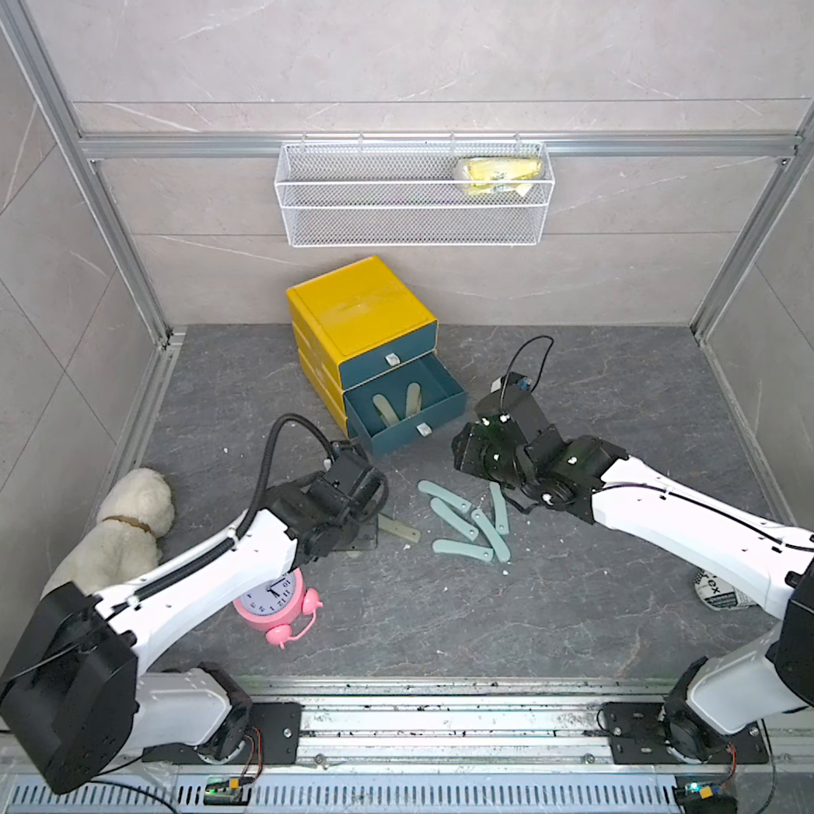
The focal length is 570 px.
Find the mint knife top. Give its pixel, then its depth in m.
(443, 495), 0.976 m
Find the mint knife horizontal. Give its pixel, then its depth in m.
(458, 548), 0.914 m
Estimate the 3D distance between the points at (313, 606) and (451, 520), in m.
0.256
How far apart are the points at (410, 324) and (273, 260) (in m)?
0.378
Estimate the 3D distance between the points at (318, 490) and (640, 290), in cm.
86.1
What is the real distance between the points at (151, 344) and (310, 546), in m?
0.861
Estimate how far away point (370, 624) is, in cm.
84.6
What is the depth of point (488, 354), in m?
1.193
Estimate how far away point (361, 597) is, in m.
0.869
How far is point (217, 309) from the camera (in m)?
1.230
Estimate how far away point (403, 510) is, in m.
0.963
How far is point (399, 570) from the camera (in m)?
0.895
